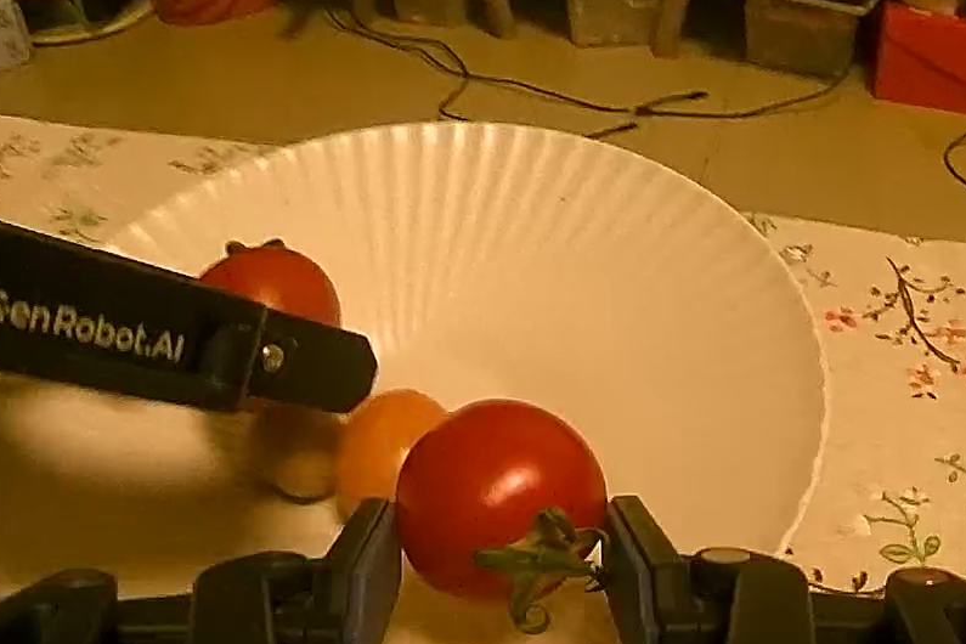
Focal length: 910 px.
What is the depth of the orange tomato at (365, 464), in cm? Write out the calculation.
Real size ≈ 3.4 cm
Edge pixels: (337, 508), (414, 390)
Size in the image = √((414 - 337)² + (508 - 390)²) = 141 px
Depth = focal length × real size / size in the image = 910 × 3.4 / 141 = 21.9 cm
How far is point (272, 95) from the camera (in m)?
1.141
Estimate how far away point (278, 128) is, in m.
1.078
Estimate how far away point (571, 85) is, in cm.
108.3
